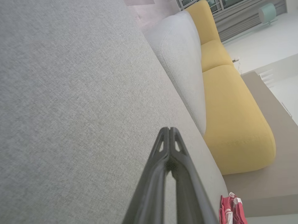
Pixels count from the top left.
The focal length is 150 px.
1. Say how far the surface at x=135, y=108 is from the garment at x=231, y=210.
a. 33.1 in
b. 10.2 in
c. 18.4 in
d. 59.8 in
c
2. Estimate, in the real 3D scene, the distance from the surface at x=15, y=60 to the surface at x=234, y=151.
a. 23.5 in
b. 35.9 in
c. 15.4 in
b
3. Does the surface at x=15, y=60 appear closer to the camera than the garment at x=231, y=210 in this picture?
a. Yes
b. No
a
4. How much distance lies between the surface at x=225, y=179 and the surface at x=45, y=112, point to point?
a. 42.5 in
b. 72.3 in
a
